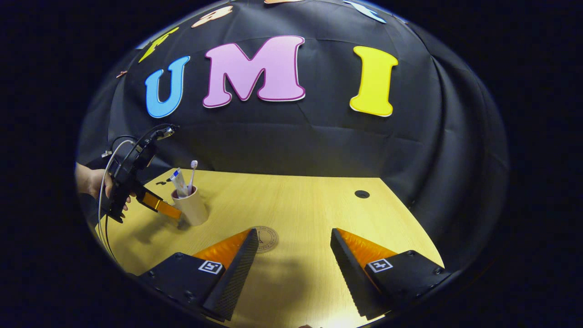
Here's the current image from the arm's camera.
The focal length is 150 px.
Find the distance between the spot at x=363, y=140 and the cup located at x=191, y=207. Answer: 60.3 centimeters
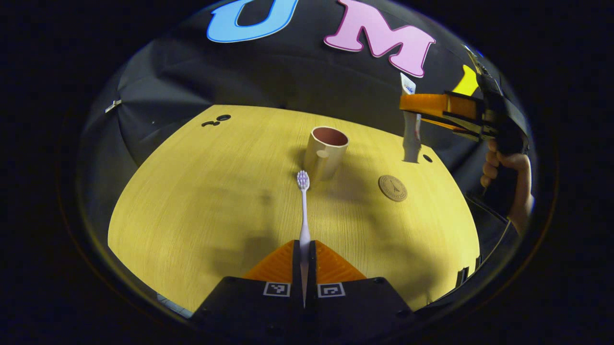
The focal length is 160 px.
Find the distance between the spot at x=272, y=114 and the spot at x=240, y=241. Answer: 48.7 centimeters
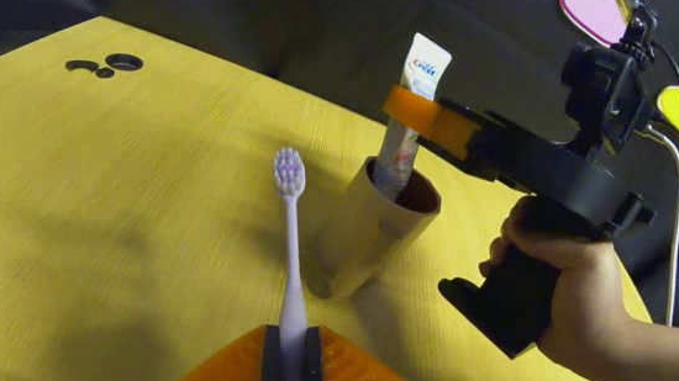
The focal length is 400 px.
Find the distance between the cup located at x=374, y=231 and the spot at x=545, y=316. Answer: 14.0 centimeters
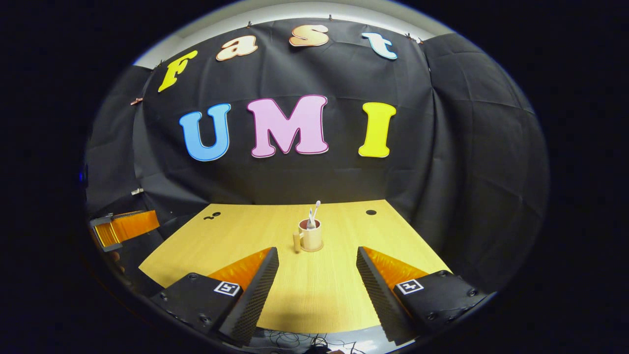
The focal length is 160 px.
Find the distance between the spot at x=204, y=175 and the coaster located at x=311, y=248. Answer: 60.2 centimeters
